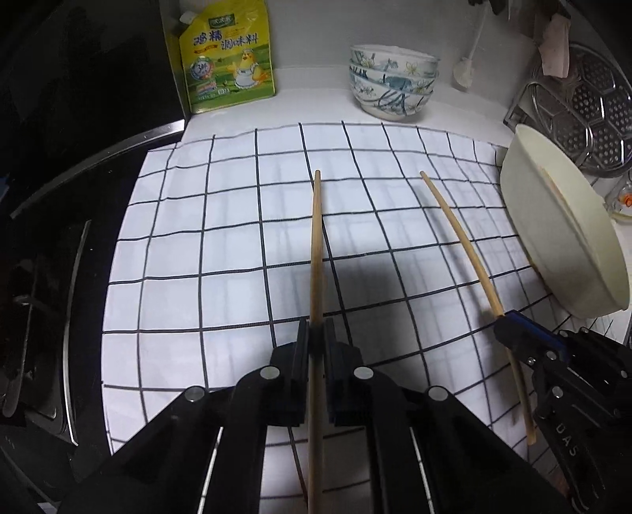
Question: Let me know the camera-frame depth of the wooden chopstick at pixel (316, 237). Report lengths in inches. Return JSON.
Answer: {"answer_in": 6.4}

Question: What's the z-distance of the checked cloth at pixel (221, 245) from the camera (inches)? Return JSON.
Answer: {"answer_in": 6.6}

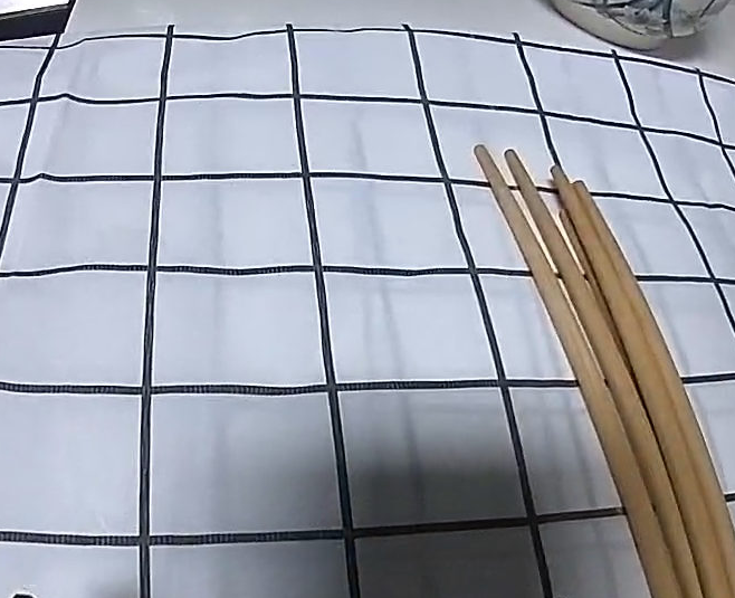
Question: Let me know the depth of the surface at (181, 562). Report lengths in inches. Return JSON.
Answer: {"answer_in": 5.4}

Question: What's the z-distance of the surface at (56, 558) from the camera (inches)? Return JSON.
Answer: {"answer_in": 5.2}

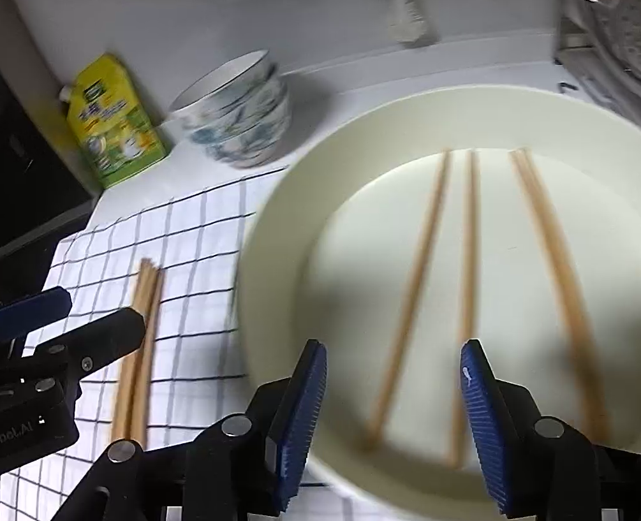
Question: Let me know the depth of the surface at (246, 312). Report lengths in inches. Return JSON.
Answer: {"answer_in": 8.3}

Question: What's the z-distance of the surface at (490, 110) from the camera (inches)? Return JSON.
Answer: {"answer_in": 10.4}

